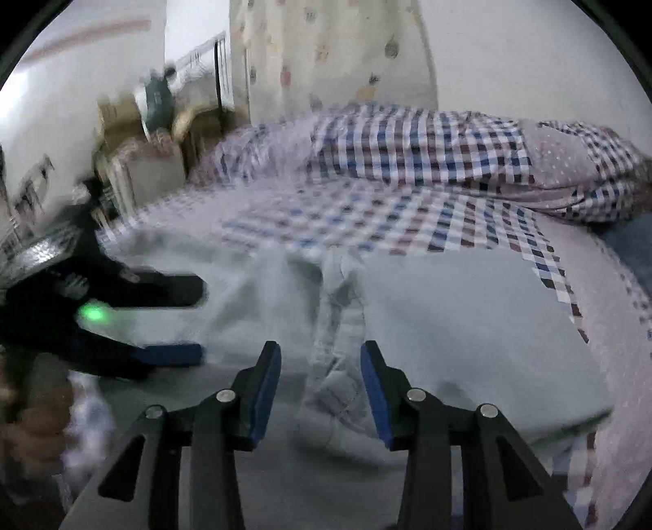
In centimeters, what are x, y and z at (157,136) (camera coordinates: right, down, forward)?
(-99.2, -89.0, 109.3)

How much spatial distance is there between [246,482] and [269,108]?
1.554m

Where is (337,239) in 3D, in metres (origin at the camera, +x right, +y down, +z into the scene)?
(0.024, -0.068, 0.388)

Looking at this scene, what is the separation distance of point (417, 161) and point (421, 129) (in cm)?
10.1

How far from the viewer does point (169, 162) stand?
109.4 centimetres

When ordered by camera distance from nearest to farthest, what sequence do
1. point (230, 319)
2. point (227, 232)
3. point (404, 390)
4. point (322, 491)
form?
point (404, 390) → point (322, 491) → point (230, 319) → point (227, 232)

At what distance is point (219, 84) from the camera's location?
1.131 meters

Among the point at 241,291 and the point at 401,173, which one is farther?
the point at 401,173

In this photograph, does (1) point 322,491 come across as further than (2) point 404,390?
Yes

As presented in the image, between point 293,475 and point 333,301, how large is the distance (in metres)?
0.147

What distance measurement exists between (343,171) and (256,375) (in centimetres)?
68.3

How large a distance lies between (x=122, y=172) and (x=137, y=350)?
1294 mm

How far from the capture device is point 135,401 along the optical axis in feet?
0.429

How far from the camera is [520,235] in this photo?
1.131 ft

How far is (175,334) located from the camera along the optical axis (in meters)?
0.203

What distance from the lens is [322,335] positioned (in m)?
0.193

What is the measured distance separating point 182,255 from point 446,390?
350mm

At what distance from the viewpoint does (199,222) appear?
58.2 cm

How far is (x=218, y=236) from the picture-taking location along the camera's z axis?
47.4cm

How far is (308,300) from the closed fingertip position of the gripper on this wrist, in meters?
0.103

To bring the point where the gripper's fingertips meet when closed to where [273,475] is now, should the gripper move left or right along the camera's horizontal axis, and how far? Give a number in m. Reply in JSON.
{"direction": "left", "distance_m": 0.029}

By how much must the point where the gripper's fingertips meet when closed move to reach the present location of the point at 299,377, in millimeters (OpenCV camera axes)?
(-16, 28, 37)

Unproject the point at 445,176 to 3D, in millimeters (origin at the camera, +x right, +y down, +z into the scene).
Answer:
(314, -271, 542)

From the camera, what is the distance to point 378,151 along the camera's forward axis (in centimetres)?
60.5

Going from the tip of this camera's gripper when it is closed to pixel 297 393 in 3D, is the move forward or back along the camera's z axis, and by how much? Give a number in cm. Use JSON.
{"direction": "forward", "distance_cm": 2.7}

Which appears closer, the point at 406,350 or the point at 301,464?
the point at 301,464

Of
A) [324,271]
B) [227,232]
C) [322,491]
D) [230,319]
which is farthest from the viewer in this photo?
[227,232]
